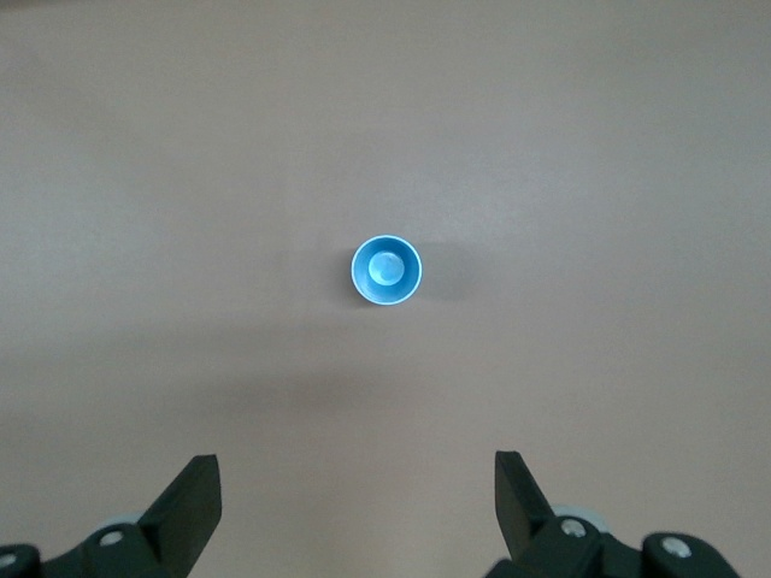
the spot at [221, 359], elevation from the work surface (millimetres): 0
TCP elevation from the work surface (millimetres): 467
